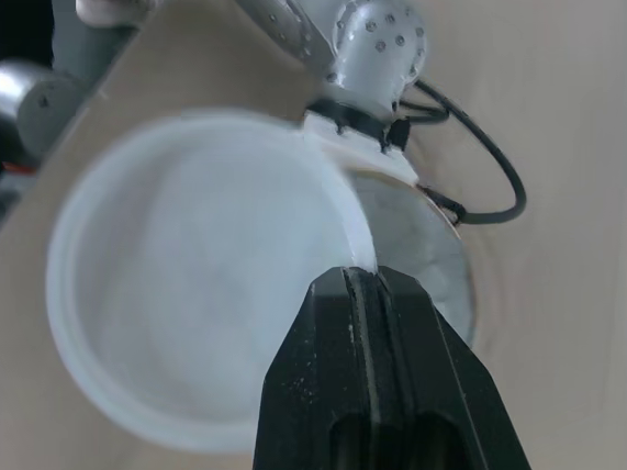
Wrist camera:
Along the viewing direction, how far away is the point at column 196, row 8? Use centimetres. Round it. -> The camera is 29 centimetres from the point at column 196, row 8.
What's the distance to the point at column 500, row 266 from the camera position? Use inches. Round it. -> Depth: 11 inches.
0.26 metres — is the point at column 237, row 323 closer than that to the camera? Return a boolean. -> true
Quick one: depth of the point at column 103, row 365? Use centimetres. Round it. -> 10 centimetres from the camera.
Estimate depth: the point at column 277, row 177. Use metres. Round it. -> That's 0.11 metres.
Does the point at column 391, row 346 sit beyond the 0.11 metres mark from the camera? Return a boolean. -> false
